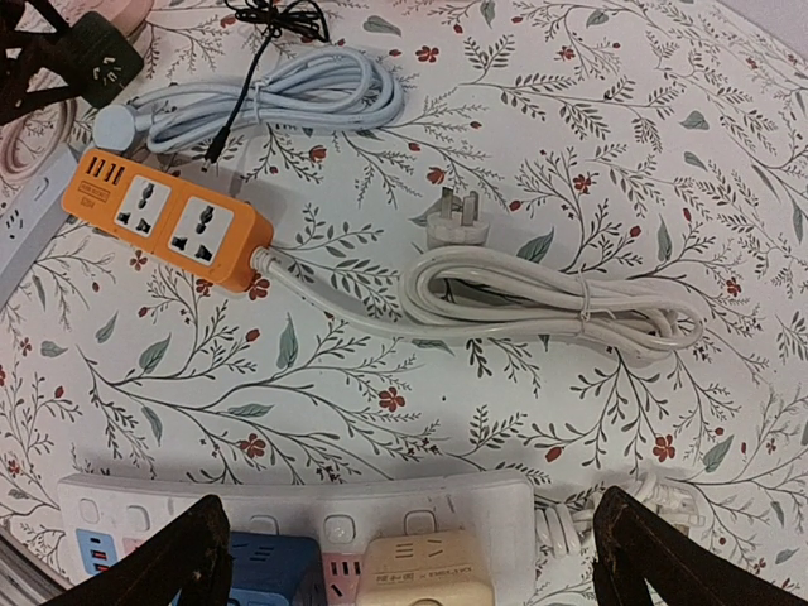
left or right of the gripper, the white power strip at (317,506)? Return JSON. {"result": "left"}
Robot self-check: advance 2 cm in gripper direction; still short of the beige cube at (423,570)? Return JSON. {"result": true}
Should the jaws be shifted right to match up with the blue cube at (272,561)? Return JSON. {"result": false}
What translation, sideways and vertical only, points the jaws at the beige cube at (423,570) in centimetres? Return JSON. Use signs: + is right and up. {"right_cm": 0.6, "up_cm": -8.1}
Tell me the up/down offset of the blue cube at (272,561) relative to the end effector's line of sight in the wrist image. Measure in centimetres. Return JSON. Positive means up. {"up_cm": -9.2}
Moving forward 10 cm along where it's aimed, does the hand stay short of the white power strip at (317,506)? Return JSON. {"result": false}
